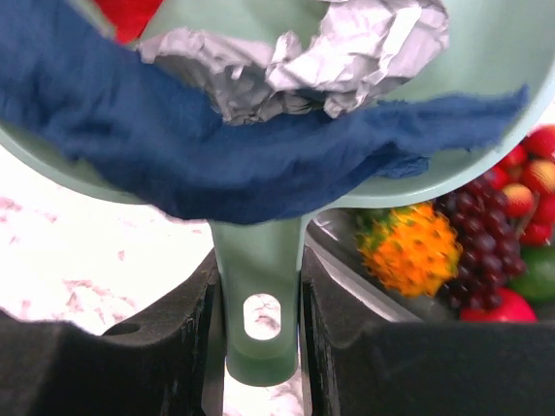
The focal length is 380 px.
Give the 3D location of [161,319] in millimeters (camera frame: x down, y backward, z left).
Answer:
(24, -82, 25)

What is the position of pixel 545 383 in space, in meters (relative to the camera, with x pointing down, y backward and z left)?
(0.015, -0.031, -0.022)

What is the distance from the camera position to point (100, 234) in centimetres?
44.9

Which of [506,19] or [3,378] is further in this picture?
[506,19]

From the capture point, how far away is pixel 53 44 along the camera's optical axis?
8.5 cm

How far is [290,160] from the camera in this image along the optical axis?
0.09m

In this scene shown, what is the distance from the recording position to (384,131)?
9.0 centimetres

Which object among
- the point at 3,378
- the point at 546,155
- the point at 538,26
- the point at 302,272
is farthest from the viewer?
the point at 546,155

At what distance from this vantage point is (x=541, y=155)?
420 mm

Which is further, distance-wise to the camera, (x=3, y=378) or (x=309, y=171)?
(x=309, y=171)

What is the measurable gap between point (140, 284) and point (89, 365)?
17.21 inches

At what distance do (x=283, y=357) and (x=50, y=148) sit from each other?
97 millimetres

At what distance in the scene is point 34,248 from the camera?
440 mm

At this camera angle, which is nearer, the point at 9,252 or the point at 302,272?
the point at 302,272

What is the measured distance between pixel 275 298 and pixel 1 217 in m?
0.45

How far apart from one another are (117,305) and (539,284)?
49.3 centimetres

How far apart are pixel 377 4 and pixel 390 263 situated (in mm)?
334

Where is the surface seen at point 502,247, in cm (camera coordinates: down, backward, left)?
(4.2, -39.7, -23.7)

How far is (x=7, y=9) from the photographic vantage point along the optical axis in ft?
0.27

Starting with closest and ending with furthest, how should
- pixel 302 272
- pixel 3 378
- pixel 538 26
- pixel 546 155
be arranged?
1. pixel 3 378
2. pixel 538 26
3. pixel 302 272
4. pixel 546 155

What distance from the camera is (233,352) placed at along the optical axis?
132 millimetres

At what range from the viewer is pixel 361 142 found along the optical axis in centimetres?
8.9
